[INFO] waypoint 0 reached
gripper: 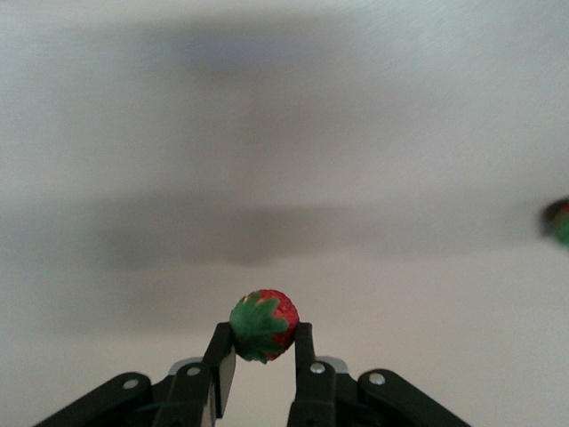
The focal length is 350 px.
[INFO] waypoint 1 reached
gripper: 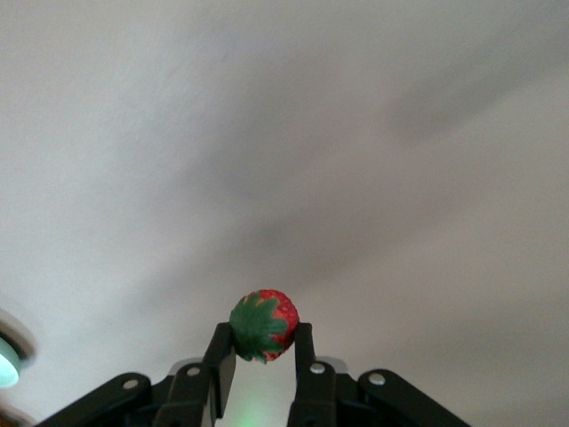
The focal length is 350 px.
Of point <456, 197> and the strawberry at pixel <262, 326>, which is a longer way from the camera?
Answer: Farther: point <456, 197>
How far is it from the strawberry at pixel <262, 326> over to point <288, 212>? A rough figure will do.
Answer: Approximately 0.18 m.
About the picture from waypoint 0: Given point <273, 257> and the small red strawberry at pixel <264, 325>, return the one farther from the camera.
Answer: Probably point <273, 257>.
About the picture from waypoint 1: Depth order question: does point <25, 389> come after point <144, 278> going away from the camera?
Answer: yes
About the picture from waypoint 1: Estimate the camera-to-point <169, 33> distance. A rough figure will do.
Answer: Roughly 0.23 m.
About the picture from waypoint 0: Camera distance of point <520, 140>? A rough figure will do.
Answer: 0.19 m or so.
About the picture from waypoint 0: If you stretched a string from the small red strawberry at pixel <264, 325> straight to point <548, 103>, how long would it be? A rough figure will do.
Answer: Close to 0.19 m.
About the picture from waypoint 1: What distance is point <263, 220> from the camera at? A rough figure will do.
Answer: Estimated at 0.32 m.
